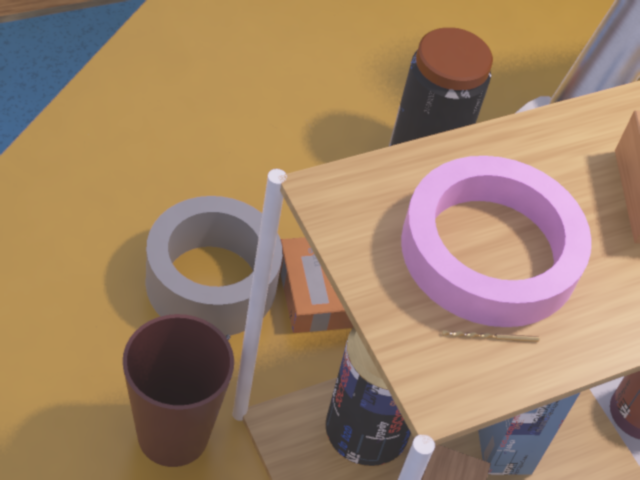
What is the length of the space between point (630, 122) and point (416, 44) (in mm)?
512

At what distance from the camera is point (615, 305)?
694 millimetres

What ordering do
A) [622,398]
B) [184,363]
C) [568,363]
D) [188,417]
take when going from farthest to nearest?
[622,398]
[184,363]
[188,417]
[568,363]

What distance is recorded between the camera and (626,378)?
96.3 centimetres

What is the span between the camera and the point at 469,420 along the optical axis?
635mm

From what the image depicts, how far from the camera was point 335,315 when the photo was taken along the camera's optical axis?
0.99m

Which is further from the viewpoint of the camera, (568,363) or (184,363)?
(184,363)

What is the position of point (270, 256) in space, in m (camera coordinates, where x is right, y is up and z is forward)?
(-0.032, -0.011, 0.775)

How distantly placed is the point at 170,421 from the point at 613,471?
35.7 centimetres

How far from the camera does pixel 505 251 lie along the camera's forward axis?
0.71 m

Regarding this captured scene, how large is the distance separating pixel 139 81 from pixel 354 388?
0.44 m

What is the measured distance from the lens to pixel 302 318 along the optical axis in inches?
38.66

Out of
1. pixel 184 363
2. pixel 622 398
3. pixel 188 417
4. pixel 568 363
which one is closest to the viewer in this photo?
pixel 568 363

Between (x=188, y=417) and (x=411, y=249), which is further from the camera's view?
(x=188, y=417)

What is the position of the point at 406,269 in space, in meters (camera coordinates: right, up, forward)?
(0.049, -0.017, 0.690)

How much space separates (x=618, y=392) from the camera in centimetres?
97.8

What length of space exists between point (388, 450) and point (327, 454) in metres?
0.05

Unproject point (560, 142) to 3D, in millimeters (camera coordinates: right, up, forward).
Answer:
(153, 62, 768)

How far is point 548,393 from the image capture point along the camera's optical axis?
652 mm

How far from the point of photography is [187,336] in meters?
0.88

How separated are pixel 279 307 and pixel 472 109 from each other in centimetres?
23.4

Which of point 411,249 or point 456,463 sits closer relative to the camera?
point 411,249

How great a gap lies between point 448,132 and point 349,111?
40.9cm
